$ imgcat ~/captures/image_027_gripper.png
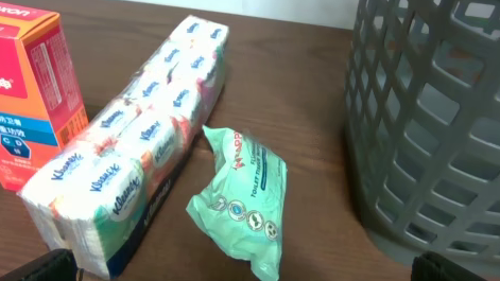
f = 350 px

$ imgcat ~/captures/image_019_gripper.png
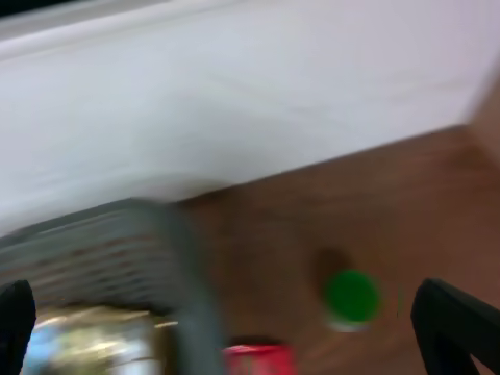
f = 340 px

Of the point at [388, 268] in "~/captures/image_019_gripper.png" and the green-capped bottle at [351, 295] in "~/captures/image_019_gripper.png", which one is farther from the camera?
The point at [388, 268] in "~/captures/image_019_gripper.png".
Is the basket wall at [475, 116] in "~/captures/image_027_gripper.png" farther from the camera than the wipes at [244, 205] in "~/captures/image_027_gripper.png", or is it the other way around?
The wipes.
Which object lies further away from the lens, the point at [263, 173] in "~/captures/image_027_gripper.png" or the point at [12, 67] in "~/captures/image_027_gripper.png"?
The point at [263, 173] in "~/captures/image_027_gripper.png".
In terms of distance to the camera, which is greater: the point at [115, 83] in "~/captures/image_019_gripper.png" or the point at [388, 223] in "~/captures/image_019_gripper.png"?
The point at [388, 223] in "~/captures/image_019_gripper.png".
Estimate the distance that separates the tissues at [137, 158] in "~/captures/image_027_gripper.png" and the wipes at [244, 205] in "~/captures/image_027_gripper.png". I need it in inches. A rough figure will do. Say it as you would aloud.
Three inches.
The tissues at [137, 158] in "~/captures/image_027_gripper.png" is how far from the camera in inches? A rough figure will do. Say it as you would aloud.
Nine inches.
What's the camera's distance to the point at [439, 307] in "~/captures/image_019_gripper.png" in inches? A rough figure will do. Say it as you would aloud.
Three inches.
